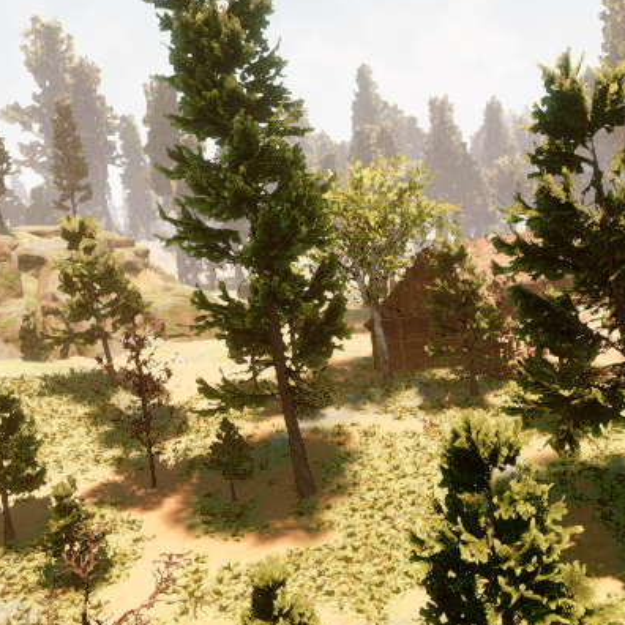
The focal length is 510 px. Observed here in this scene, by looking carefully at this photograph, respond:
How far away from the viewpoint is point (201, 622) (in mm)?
16308

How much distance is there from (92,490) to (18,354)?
2064 centimetres

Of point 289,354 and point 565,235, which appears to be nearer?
point 565,235

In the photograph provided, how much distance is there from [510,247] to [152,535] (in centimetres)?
1755

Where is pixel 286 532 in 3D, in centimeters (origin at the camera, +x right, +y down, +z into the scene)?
(-91, 847, 2032)

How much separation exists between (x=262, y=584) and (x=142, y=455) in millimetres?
19769

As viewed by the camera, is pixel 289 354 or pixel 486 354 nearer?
pixel 486 354

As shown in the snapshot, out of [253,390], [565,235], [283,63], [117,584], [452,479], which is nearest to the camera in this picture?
[452,479]

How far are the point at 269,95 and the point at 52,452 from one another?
69.6 ft

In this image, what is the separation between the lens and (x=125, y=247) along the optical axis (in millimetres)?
64107

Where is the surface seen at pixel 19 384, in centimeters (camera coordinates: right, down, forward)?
(-1840, 441, 3384)

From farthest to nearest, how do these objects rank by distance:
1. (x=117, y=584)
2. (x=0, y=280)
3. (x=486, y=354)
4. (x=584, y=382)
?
(x=0, y=280) → (x=486, y=354) → (x=584, y=382) → (x=117, y=584)

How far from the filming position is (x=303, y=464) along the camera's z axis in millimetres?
22409

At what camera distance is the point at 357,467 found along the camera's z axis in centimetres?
2335

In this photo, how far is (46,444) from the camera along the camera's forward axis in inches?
1118

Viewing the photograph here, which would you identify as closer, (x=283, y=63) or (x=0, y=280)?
(x=283, y=63)

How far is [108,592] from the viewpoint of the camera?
1817cm

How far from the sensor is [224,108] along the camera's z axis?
18572 millimetres

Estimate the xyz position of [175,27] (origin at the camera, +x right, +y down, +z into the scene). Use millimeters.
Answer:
(-4873, -10336, 18016)

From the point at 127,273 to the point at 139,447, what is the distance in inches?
1472

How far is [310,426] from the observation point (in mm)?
28017

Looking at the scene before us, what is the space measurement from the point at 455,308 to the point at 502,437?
21.4m

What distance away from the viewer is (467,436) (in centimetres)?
787
